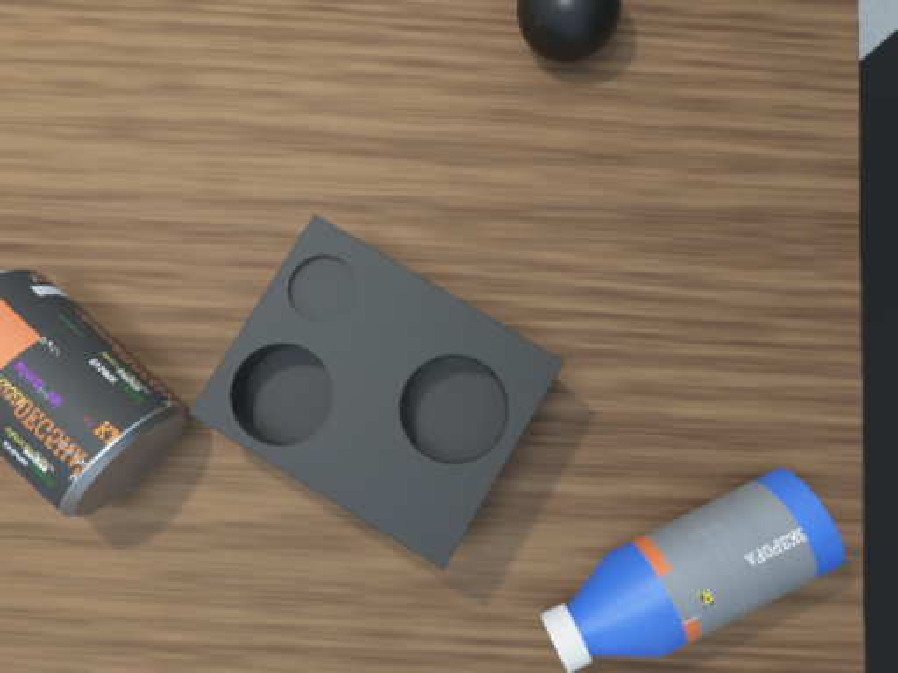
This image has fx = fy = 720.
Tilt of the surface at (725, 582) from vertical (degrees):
87
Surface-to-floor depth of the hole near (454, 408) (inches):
0.8
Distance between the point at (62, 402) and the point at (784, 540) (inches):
13.4
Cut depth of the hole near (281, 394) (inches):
1.0
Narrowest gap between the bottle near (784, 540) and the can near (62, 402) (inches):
8.1
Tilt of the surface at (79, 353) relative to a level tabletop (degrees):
51
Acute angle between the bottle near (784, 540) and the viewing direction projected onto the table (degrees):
62
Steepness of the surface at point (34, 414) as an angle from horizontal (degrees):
2
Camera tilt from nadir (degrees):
6
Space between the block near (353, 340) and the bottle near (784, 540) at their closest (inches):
2.3
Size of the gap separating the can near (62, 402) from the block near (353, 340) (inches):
0.6
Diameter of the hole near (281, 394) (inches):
1.9
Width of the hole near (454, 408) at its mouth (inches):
2.0
